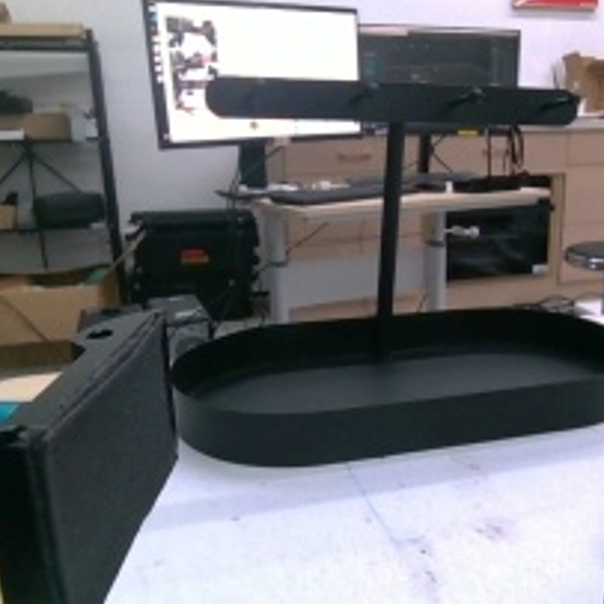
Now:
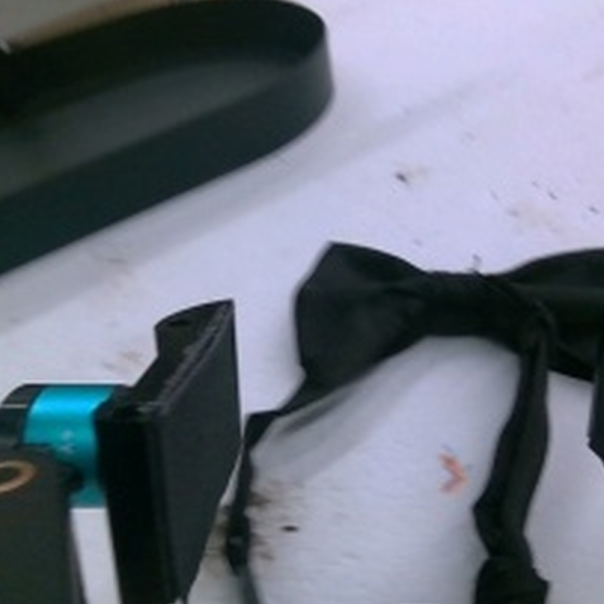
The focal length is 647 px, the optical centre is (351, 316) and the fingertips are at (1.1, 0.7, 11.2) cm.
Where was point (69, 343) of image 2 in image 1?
[446, 509]
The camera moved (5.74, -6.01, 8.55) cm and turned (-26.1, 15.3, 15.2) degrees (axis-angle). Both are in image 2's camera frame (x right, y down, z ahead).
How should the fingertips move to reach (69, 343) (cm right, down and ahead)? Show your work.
Same point in image 1: (446, 509)
Lens distortion: small
Corrected for the turn = (446, 509) rotated by (26.1, -15.3, -15.2) degrees = (278, 202)
Disparity in x = 278 - 69 = 209 px
Pixels from centre = 278 - 351 = -73 px
Depth = (focal length · move right - pixels from centre · move ahead) / disparity = (647 · 5.74 - (-73) · 8.55) / 209 = (3713.78 - (-624.15)) / 209 = 4337.93 / 209 = 20.8 cm
Right of the camera = (x - centre x) · depth / focal length = (69 - 351) · 20.8 / 647 = -9.1 cm
Down from the camera = (y - centre y) · depth / focal length = (343 - 316) · 20.8 / 647 = 0.9 cm
Offset = (right, down, depth) - fingertips = (-9.1, 0.9, 20.8) - (1.1, 0.7, 11.2) = (-10.2, 0.2, 9.6) cm
Between the fingers? no
